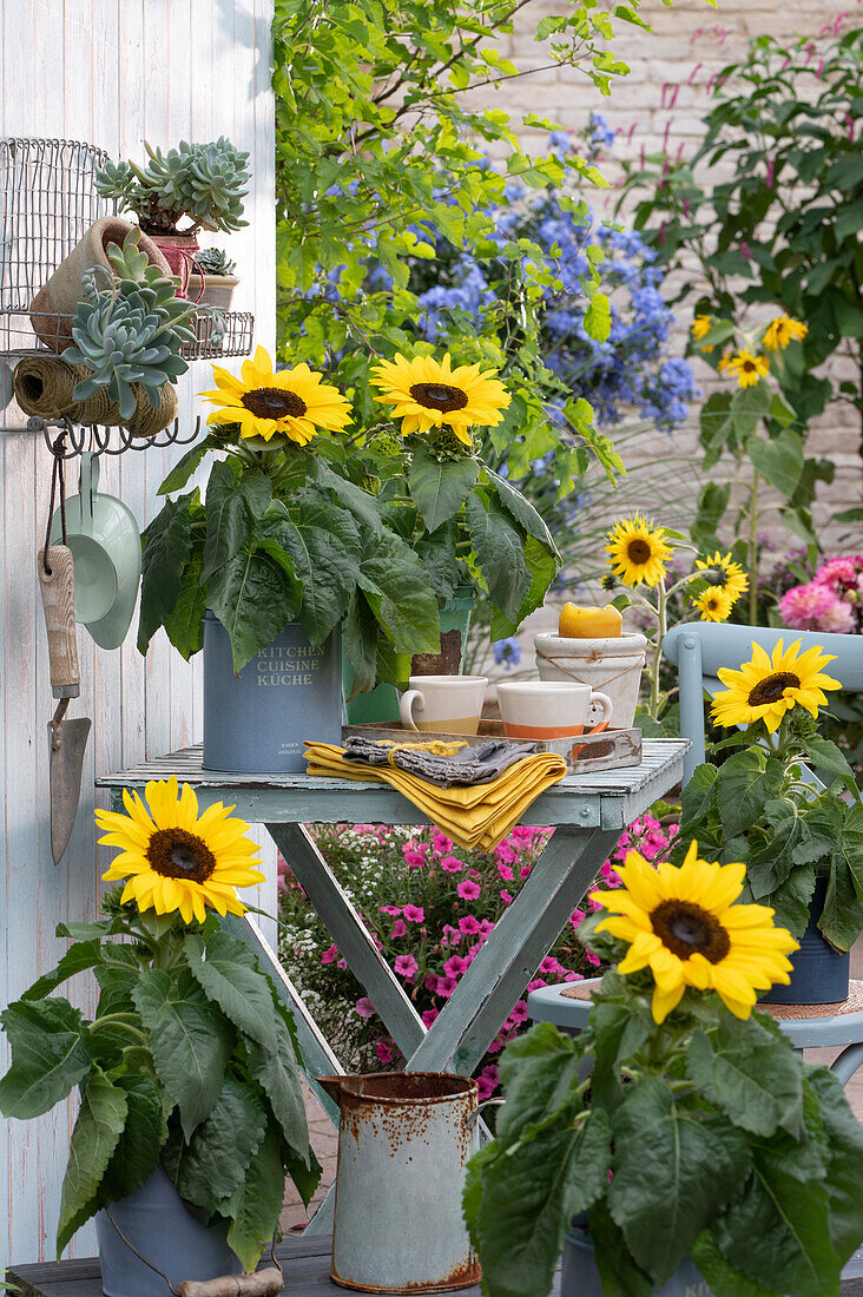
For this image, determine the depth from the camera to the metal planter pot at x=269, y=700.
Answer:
Approximately 249 cm.
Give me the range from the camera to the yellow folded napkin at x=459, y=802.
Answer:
Approximately 232 cm.
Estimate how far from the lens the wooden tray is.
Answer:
Approximately 248 cm.
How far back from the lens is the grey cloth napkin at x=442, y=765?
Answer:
Approximately 238 cm.
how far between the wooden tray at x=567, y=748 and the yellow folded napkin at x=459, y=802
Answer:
Approximately 21 cm.
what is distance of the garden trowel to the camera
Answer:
Approximately 238 cm.
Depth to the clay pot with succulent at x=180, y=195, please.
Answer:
Approximately 257 cm.
